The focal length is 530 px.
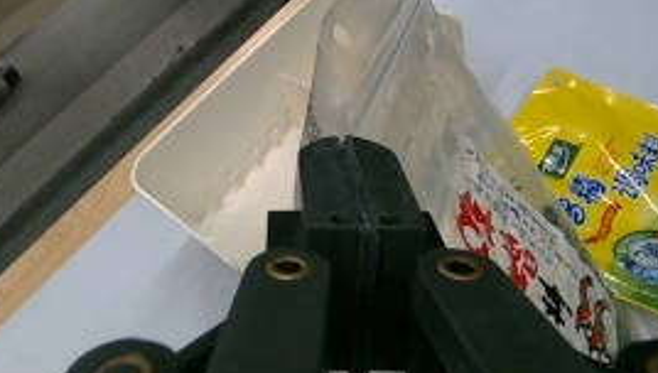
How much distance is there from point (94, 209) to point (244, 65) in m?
0.22

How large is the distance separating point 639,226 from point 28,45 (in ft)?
6.61

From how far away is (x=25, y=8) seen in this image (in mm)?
1243

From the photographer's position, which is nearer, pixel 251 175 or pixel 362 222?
pixel 362 222

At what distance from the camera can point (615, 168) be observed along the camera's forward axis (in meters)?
0.37

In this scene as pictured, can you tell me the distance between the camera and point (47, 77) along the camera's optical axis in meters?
1.67

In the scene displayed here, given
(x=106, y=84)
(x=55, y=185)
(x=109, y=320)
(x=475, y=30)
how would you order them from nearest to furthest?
(x=109, y=320) < (x=475, y=30) < (x=55, y=185) < (x=106, y=84)

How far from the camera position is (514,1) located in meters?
0.50

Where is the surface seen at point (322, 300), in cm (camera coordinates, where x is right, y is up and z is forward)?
(-0.1, -1.4, 6.7)

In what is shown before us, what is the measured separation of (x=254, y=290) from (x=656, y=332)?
32.5 cm

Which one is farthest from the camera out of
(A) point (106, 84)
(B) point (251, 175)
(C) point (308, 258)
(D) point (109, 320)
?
(A) point (106, 84)

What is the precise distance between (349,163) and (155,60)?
5.305ft

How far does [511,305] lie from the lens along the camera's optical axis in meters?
0.07

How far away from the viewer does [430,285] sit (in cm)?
7.1

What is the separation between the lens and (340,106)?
15.0 cm

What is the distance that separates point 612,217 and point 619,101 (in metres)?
0.10

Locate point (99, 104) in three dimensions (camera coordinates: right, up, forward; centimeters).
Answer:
(-68.6, 24.5, 152.9)

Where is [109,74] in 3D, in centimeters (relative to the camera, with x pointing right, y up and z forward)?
(-68.8, 34.9, 159.9)

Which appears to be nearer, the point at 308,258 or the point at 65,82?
the point at 308,258

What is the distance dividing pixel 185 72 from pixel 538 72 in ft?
4.11

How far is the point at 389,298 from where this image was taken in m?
0.08

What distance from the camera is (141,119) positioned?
1.45m

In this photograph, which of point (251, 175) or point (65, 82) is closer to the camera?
point (251, 175)
